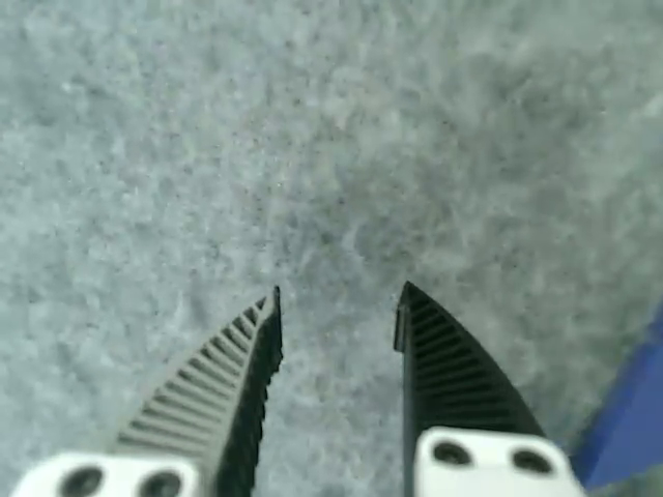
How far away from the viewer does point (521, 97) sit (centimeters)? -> about 12.2 centimeters
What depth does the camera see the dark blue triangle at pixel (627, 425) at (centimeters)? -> about 13.5 centimeters
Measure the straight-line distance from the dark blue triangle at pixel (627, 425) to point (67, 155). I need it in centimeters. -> about 17.5 centimeters
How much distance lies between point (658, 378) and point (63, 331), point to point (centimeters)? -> about 17.1 centimeters
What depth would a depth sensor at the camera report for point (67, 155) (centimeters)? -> about 12.9 centimeters
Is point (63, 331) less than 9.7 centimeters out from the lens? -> no
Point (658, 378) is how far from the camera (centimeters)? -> about 13.0 centimeters
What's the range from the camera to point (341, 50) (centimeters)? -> about 11.9 centimeters
